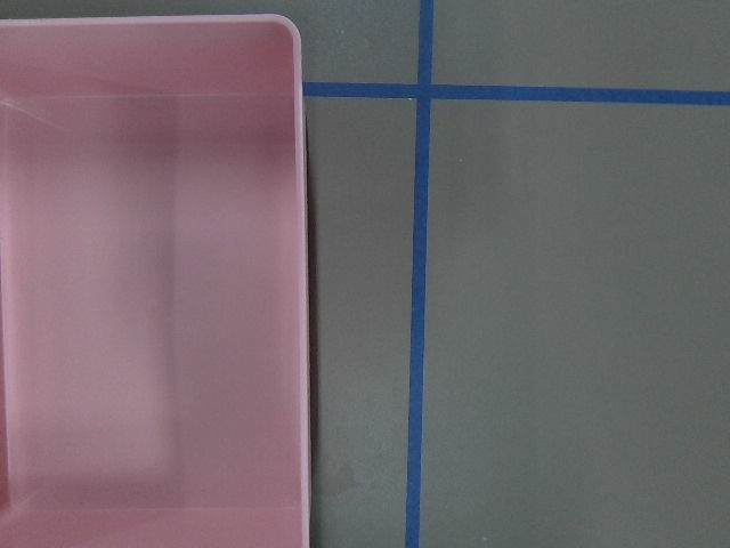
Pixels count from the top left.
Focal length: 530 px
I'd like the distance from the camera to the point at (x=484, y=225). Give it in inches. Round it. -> 15
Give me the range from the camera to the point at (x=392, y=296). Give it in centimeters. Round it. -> 39
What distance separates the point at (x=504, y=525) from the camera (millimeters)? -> 394
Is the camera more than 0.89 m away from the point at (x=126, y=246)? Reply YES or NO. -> NO
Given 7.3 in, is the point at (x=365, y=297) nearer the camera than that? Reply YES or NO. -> NO
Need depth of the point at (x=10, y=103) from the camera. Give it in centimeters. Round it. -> 38
